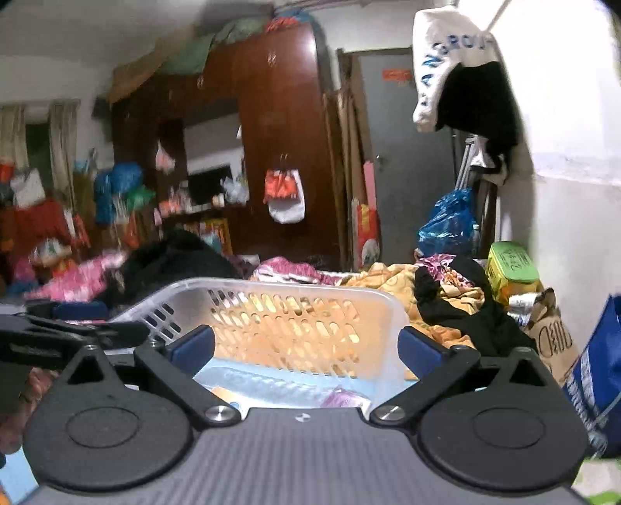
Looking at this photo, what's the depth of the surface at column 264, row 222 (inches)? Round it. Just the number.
103

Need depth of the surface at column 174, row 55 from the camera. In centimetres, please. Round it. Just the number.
224

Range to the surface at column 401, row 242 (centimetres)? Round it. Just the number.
261

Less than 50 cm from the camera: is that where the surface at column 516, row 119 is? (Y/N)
N

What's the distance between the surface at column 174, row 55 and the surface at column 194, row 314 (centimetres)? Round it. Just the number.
319

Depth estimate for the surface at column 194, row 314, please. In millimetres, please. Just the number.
371

